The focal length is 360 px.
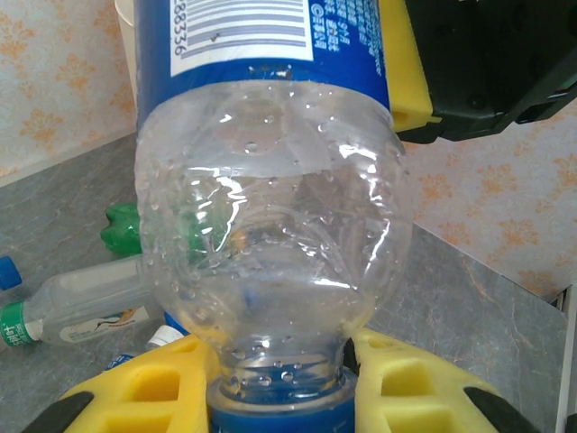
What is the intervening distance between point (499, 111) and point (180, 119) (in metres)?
0.095

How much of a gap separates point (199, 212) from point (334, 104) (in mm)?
33

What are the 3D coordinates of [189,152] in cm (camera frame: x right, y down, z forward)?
(-1.8, -1.2, 6.6)

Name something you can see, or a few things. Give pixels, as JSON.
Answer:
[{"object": "clear bottle", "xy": [270, 234]}]

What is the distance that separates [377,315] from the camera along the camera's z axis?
0.436m

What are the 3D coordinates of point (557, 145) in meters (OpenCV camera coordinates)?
(0.356, -0.093, 0.458)

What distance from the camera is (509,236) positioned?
0.554 metres

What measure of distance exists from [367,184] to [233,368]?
44 millimetres

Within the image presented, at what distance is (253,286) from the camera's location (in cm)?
6.4

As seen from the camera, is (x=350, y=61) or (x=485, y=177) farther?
(x=485, y=177)

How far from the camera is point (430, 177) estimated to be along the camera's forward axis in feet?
1.926

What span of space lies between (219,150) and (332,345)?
0.143 ft

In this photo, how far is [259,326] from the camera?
0.065 m

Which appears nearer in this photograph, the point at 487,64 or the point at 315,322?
the point at 315,322

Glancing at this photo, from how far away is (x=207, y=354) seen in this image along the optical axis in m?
0.076

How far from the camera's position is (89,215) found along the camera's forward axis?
46.5 centimetres

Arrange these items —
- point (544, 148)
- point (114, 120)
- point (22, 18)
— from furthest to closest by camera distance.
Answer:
point (114, 120) > point (544, 148) > point (22, 18)

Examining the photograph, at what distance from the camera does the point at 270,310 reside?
0.213 feet
